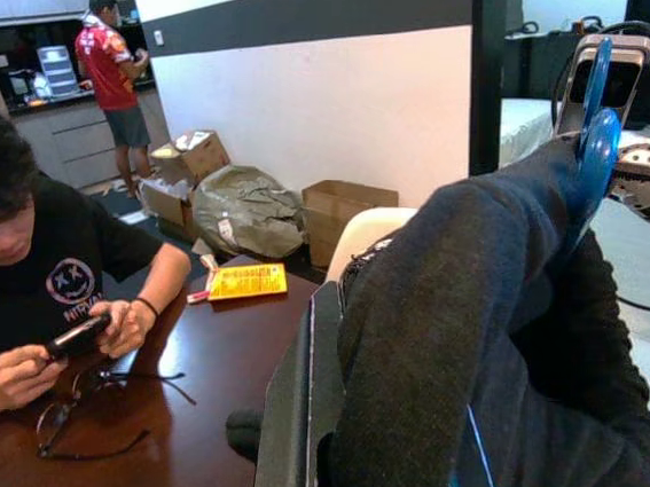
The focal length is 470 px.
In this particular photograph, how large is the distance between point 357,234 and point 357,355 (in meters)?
0.89

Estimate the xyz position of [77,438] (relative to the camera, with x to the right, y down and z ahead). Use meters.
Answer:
(-0.311, 0.245, 0.578)

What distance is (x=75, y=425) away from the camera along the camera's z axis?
1.958 feet

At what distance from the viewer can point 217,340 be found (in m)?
0.74

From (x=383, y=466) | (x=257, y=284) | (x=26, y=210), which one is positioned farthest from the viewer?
(x=257, y=284)

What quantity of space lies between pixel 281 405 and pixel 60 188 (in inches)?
31.73

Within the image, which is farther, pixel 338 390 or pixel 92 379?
pixel 92 379

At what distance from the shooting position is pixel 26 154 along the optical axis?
0.58 m

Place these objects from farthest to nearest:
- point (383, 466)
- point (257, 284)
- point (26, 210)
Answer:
point (257, 284), point (26, 210), point (383, 466)

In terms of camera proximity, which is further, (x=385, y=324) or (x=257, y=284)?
(x=257, y=284)

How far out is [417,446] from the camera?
6.3cm

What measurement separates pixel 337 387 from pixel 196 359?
26.47 inches

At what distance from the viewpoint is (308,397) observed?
0.07 metres

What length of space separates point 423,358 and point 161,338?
2.434 ft

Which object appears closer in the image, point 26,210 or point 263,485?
point 263,485

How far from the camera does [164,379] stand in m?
0.66

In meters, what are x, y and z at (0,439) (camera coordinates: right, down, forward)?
(-0.417, 0.252, 0.588)

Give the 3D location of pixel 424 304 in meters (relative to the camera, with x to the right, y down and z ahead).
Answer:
(0.016, 0.010, 0.074)

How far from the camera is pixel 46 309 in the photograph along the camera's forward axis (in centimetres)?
71.2

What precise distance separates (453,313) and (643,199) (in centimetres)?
45.1

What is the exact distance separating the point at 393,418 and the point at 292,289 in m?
0.79

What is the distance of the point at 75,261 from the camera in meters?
0.74

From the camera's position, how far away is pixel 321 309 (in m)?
0.08
